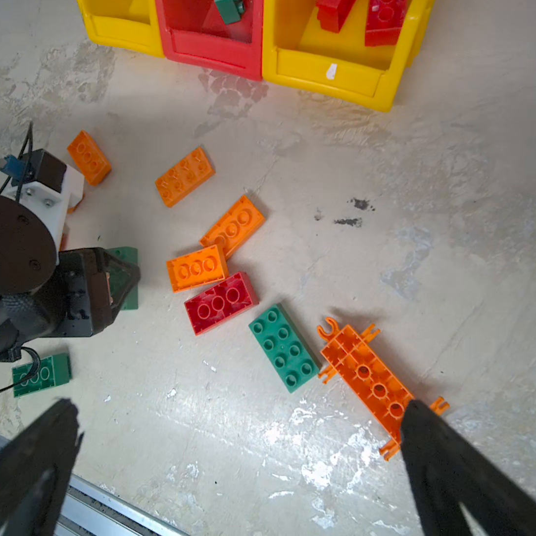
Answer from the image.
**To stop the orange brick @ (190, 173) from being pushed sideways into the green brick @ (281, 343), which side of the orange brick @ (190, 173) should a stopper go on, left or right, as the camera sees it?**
right

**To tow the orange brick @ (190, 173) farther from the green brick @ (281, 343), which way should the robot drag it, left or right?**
left

